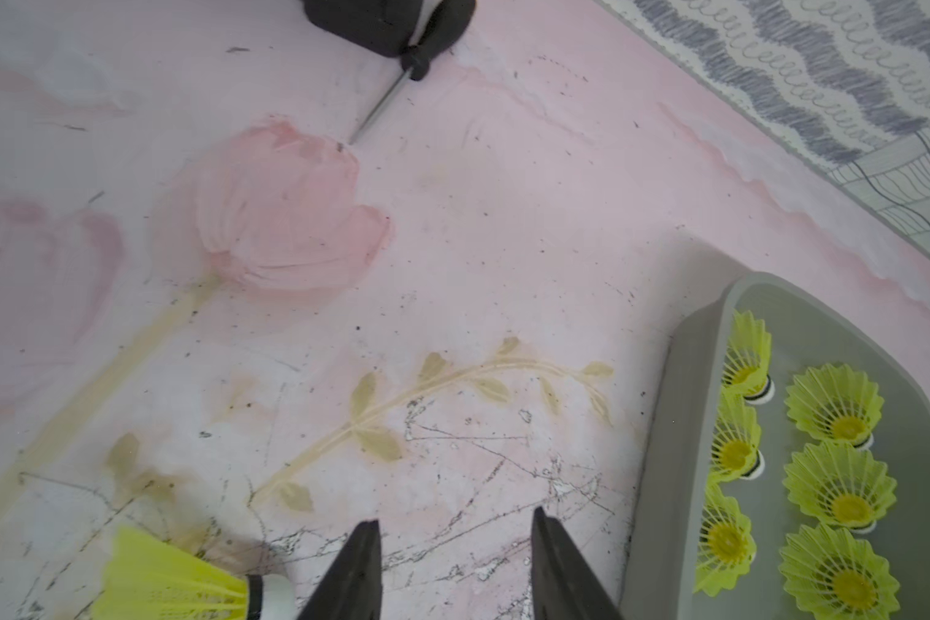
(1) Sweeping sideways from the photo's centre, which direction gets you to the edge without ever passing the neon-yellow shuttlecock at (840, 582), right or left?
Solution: Left
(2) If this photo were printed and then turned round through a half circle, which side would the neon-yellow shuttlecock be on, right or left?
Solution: Left
